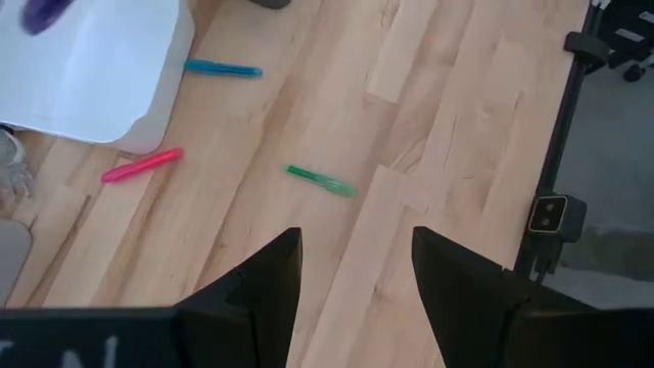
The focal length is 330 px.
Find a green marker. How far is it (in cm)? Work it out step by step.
Position in the image: (321, 181)
Endpoints: (284, 166), (355, 194)
Size in pixels = √((355 - 284)² + (194 - 166)²) = 76 px
Real size ≈ 8.7 cm
Depth = focal length · real size / size in pixels = 330 · 8.7 / 76 = 37.8 cm
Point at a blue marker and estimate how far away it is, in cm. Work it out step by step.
Position in the image: (222, 70)
Endpoints: (185, 64), (262, 74)
Size in pixels = √((262 - 185)² + (74 - 64)²) = 78 px
Real size ≈ 9.0 cm
Depth = focal length · real size / size in pixels = 330 · 9.0 / 78 = 38.1 cm
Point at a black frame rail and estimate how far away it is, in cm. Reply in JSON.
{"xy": [557, 133], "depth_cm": 42.3}
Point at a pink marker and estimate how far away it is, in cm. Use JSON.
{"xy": [142, 165], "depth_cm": 36.2}
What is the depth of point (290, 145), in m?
0.388
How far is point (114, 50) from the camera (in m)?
0.379
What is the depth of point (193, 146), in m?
0.377
